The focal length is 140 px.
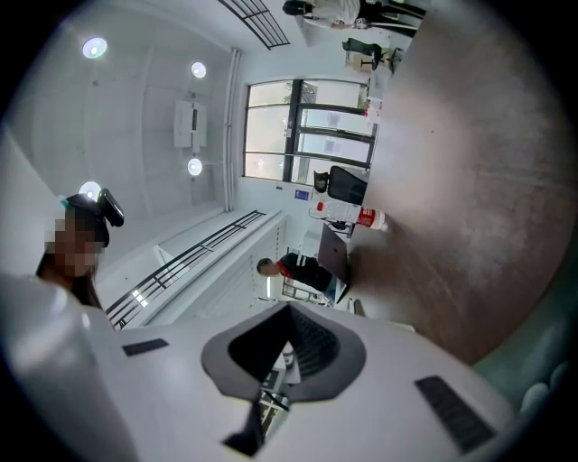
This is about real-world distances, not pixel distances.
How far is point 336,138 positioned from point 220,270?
4.474 m

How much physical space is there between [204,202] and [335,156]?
5062mm

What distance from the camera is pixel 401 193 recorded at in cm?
29.9

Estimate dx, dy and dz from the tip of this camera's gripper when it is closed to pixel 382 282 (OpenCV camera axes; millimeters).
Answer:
(244, 76, 195)

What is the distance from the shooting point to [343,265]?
2.100 feet

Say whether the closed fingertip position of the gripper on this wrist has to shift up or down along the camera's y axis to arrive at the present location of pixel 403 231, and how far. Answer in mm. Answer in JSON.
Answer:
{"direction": "up", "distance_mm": 57}

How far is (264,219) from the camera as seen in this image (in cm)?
376.4

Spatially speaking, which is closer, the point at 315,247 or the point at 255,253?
the point at 255,253

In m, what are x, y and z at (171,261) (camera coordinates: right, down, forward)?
(-2.582, 0.605, 2.345)

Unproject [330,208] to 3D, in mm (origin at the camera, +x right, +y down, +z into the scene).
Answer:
(130, -81, 436)

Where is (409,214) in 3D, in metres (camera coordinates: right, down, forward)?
(0.270, -0.043, 0.249)

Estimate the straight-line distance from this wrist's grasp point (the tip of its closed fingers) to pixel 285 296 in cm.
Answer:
673.9

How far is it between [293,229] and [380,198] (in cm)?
436.2

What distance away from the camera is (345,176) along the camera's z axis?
120.2 cm

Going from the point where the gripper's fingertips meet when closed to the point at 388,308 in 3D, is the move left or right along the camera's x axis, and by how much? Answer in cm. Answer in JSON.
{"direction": "right", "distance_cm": 22.1}

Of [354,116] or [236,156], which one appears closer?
[354,116]

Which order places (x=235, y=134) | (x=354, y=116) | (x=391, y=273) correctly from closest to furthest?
1. (x=391, y=273)
2. (x=354, y=116)
3. (x=235, y=134)

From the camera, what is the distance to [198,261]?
8.485 feet

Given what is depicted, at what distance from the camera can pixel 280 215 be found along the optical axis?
14.416 feet

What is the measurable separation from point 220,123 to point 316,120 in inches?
124.17

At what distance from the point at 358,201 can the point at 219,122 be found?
5.117m

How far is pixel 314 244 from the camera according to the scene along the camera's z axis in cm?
425.8

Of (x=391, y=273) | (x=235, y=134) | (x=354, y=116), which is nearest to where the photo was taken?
(x=391, y=273)

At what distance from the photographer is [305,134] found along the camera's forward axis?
12.051 feet

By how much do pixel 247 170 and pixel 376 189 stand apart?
5.242m

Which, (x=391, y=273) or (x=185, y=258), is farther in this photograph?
(x=185, y=258)

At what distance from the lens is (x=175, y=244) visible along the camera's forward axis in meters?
3.012
